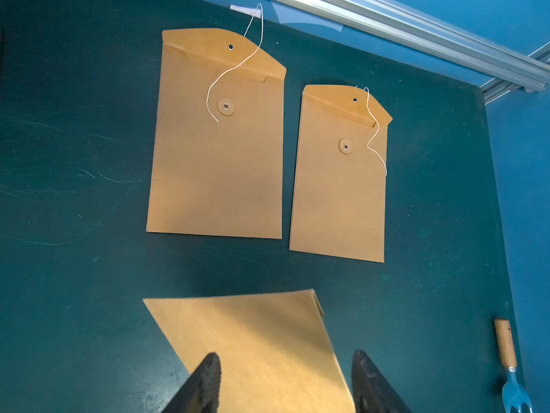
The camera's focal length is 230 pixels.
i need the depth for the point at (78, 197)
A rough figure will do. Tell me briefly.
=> Looks like 27cm.
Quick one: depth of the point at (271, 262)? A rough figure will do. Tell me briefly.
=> Around 32cm.
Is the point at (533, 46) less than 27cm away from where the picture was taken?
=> nope
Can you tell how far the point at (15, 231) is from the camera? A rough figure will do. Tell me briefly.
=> Estimated at 25cm.
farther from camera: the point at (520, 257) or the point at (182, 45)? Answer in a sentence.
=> That's the point at (520, 257).
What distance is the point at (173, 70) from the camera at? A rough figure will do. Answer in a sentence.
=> That's 33cm.
